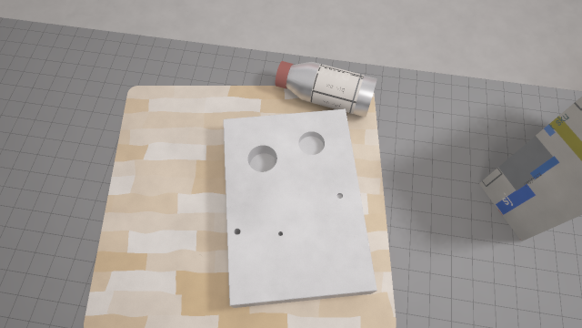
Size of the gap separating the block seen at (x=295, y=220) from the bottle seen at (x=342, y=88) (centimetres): 0.4 centimeters
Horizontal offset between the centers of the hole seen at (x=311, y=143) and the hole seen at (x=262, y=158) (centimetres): 5.5 centimeters
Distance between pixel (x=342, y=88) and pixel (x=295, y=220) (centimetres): 15.5 centimeters
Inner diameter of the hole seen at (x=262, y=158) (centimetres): 3.1 centimeters
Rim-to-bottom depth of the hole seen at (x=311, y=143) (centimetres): 1.1 centimeters
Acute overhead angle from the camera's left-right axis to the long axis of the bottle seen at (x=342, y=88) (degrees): 18 degrees
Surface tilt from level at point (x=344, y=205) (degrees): 0 degrees
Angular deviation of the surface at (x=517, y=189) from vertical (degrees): 0 degrees
